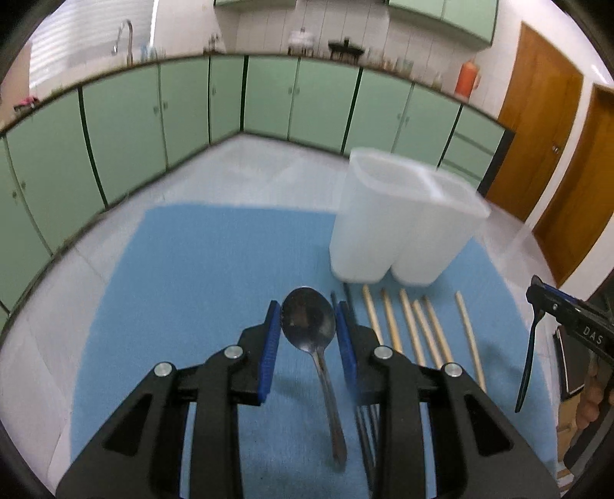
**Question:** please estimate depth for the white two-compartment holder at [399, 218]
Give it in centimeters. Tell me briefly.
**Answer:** 18.8 centimeters, roughly.

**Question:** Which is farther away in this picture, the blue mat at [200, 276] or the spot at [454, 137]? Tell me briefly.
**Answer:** That would be the spot at [454, 137].

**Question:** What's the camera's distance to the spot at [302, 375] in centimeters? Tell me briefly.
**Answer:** 17.5 centimeters.

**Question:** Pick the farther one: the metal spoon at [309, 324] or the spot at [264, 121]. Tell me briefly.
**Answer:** I'd go with the spot at [264, 121].

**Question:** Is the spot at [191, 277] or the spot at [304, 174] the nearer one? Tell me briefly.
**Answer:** the spot at [191, 277]

